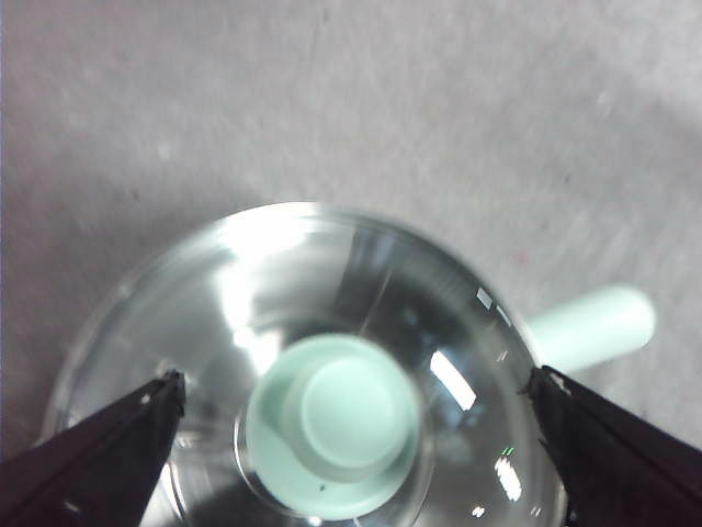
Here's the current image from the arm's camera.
TCP to the lid at pixel (357, 370), side/vertical/depth components? Use m.
=> 0.002 meters to the left, 0.001 meters up and 0.004 meters forward
